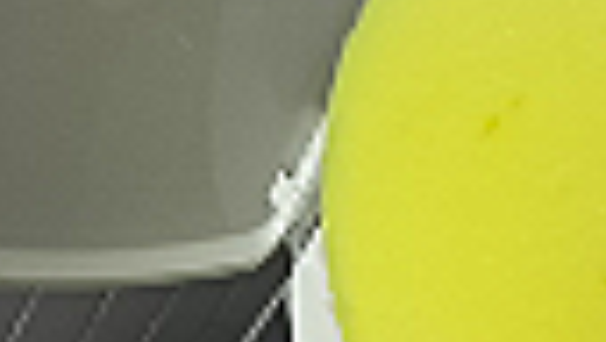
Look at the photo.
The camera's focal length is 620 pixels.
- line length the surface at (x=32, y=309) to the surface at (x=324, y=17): 58 centimetres
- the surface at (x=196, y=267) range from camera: 35 centimetres
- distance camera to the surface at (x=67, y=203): 33 centimetres
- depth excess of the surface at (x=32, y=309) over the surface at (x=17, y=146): 43 centimetres
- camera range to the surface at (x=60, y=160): 32 centimetres
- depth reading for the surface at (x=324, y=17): 32 centimetres
